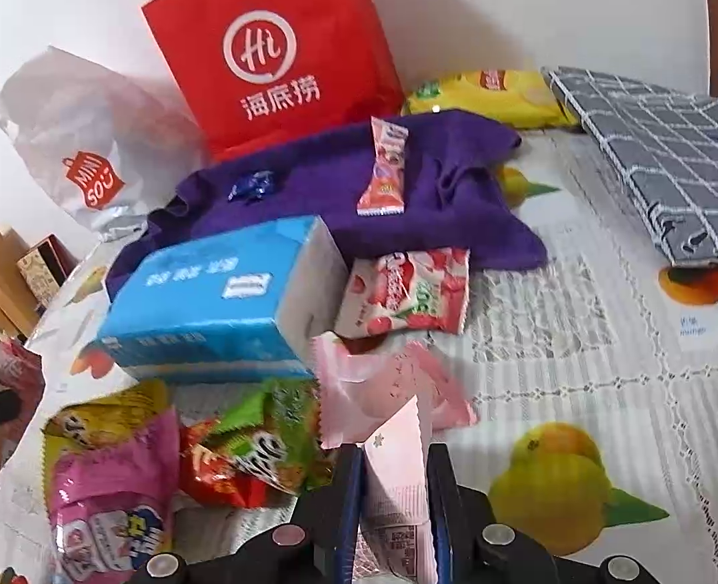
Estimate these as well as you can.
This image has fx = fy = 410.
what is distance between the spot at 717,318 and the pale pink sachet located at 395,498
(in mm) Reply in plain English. Straight-line distance, the spot at 717,318 to the pale pink sachet located at 395,498: 207 millimeters.
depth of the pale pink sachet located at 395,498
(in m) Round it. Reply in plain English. The distance between the lens and the pale pink sachet located at 395,498 is 0.09 meters.
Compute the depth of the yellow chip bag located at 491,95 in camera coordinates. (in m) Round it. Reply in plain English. Measured from the camera, the yellow chip bag located at 491,95 is 0.39 meters away.
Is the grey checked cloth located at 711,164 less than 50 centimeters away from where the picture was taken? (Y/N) Y
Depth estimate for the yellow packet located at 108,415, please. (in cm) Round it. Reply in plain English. The z-distance from the camera to the yellow packet located at 108,415 is 21 centimeters.
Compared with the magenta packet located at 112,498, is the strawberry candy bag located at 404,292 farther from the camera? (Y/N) Y
